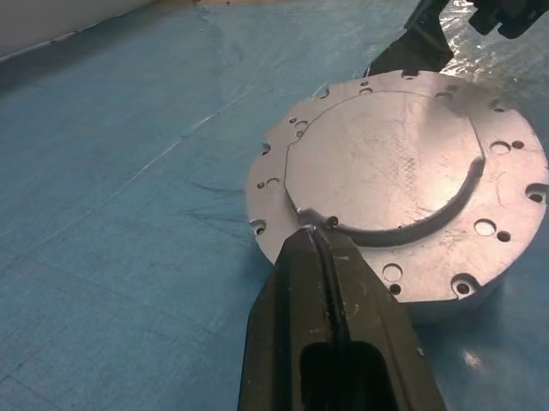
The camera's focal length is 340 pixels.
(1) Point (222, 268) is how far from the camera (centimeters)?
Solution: About 14 centimeters from the camera.
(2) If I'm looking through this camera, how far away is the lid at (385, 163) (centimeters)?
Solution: Its depth is about 11 centimeters.
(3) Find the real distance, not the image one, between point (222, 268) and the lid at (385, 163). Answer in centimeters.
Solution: About 8 centimeters apart.
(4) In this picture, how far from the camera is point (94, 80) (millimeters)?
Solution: About 354 millimeters from the camera.
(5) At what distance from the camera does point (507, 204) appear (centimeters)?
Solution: The depth is 10 centimeters.
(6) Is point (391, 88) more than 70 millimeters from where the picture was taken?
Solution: yes
